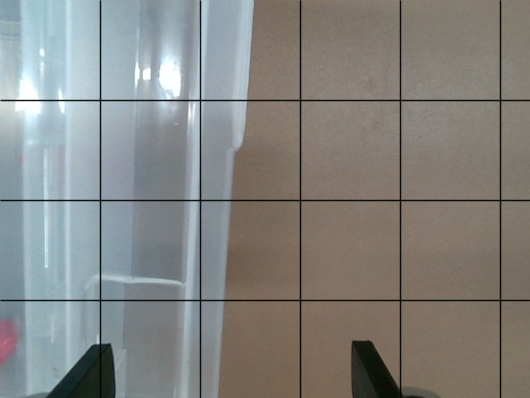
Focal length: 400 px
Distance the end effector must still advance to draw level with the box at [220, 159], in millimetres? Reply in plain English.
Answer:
Close to 8 mm.
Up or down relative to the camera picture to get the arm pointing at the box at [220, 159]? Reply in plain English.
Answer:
In the picture, up.
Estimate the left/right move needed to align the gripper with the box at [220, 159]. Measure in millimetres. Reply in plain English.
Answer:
5 mm left, roughly.
